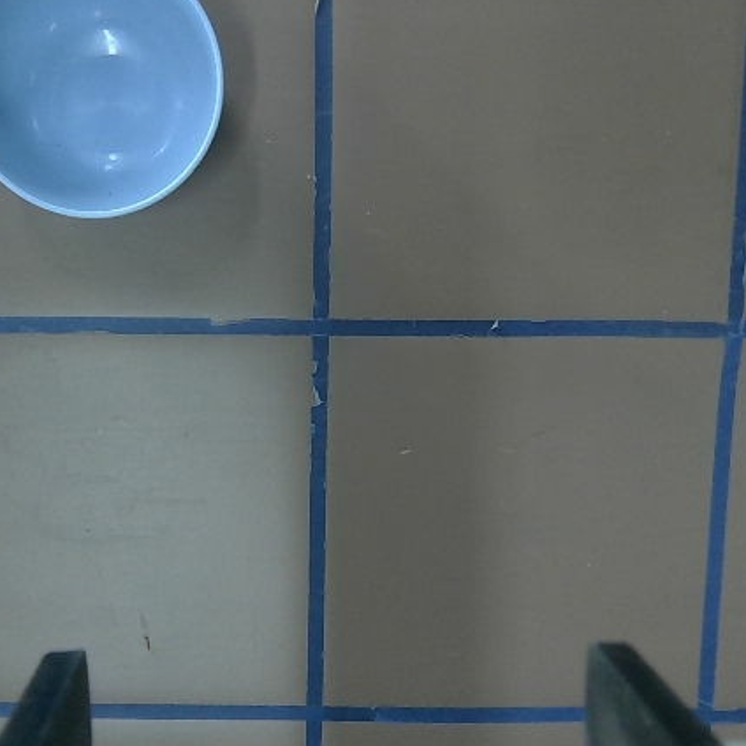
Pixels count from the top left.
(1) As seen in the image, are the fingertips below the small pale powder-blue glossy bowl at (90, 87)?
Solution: yes
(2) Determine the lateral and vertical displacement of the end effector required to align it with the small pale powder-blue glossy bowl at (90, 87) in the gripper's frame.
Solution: 11.5 cm to the left and 18.3 cm up
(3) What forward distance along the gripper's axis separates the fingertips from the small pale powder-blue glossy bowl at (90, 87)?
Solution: 31.8 cm
